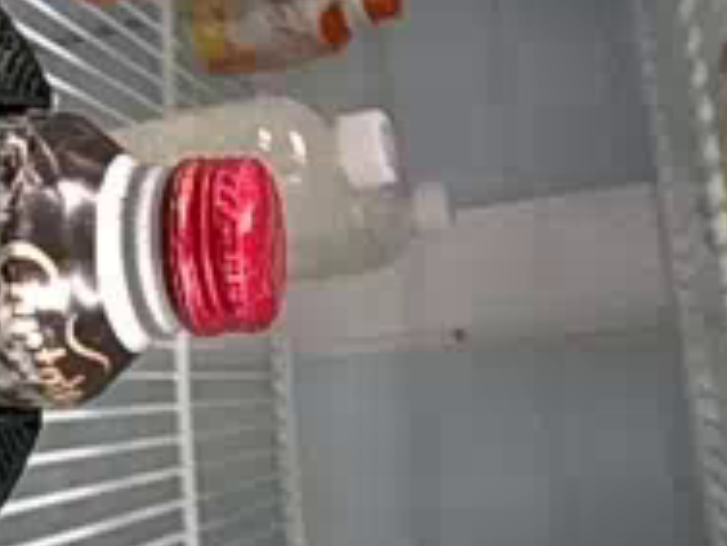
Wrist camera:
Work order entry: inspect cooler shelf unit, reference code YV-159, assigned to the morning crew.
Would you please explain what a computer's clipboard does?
It temporarily holds copied or cut data so that it can be pasted elsewhere.
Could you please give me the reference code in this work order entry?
YV-159
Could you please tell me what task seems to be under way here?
Handling a bottle in a fridge
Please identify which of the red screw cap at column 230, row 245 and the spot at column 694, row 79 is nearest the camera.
the red screw cap at column 230, row 245
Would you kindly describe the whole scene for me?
The view shows a pale interior with white wire racks, which looks like a refrigerator seen sideways. A dark bottle with a red cap is close to the camera, between dark gripper parts at the left edge. Behind it are a pale, cloudy bottle with a white cap and, near the top, an item with orange and yellow colouring.
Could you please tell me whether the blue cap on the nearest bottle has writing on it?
The cap is red, not blue; it does have writing.
